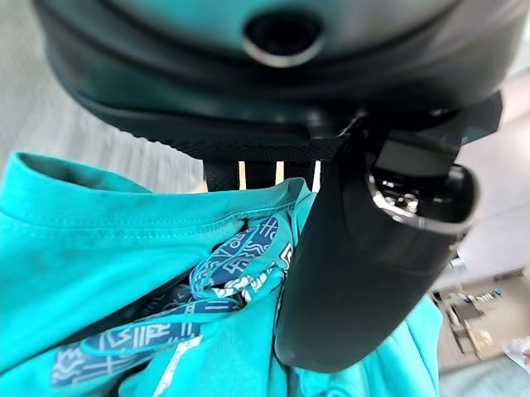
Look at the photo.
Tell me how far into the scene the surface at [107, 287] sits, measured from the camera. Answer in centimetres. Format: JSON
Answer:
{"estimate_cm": 8.8}
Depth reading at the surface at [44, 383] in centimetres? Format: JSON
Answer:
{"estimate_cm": 7.7}
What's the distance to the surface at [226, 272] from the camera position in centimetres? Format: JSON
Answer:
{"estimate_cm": 9.1}
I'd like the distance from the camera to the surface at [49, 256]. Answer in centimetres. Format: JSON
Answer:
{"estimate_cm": 8.1}
